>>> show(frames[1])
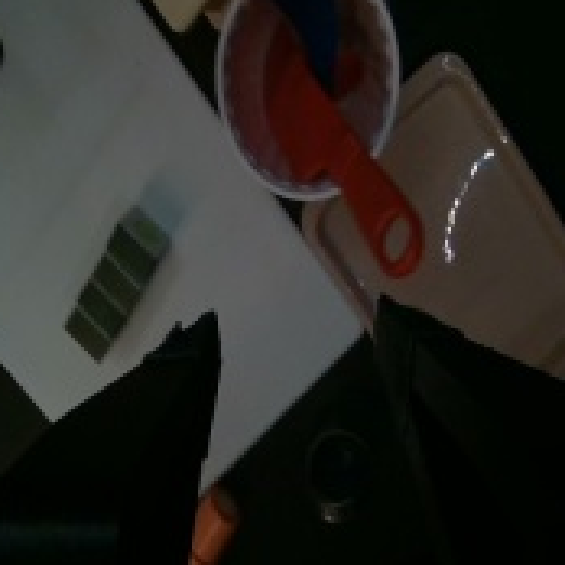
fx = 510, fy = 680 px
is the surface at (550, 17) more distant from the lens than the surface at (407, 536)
No.

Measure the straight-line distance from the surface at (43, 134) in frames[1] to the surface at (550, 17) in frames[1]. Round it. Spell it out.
Thirty-eight centimetres.

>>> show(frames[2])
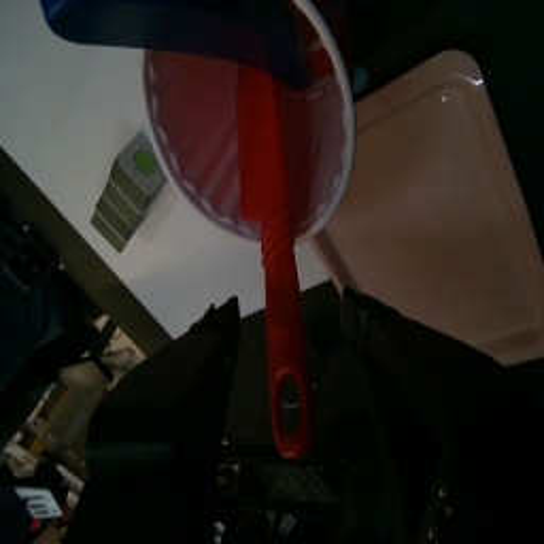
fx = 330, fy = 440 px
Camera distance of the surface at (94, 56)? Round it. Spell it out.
Twenty-eight centimetres.

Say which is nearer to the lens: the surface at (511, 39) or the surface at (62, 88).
The surface at (511, 39).

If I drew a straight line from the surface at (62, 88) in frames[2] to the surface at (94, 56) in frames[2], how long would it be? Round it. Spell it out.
Six centimetres.

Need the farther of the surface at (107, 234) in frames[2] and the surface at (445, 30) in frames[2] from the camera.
The surface at (107, 234) in frames[2].

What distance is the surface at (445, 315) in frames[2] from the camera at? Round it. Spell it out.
Thirty centimetres.

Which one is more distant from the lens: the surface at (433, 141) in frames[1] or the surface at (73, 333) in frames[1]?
The surface at (73, 333) in frames[1].

